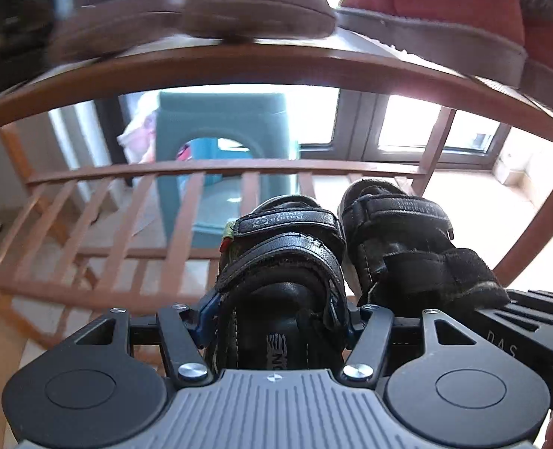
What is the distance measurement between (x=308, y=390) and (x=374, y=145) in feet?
3.92

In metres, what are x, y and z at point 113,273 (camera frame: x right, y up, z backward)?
(-0.171, -0.051, -0.256)

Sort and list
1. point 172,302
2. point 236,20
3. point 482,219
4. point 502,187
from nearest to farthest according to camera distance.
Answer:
point 236,20
point 172,302
point 482,219
point 502,187

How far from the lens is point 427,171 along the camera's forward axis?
39.8 cm

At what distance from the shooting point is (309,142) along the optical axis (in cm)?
111.8

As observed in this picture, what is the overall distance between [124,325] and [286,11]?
0.450ft

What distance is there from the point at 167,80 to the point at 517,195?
1820mm

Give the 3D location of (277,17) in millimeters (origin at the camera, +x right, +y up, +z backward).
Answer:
(0, 89, -96)

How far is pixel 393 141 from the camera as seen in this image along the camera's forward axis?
45.90 inches

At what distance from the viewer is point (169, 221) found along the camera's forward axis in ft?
2.33

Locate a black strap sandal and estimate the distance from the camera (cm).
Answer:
[288, 256], 10.9 cm

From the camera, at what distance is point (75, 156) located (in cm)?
76.7

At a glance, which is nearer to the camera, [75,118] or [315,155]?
[75,118]

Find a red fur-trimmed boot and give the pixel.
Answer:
(456,12)

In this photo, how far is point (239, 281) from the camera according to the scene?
0.362ft

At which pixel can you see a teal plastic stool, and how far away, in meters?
(228, 128), 0.537 meters

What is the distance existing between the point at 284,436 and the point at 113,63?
0.457 ft

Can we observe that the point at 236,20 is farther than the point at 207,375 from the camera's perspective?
Yes

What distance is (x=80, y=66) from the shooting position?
3.58 inches

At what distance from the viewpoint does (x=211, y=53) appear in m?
0.09
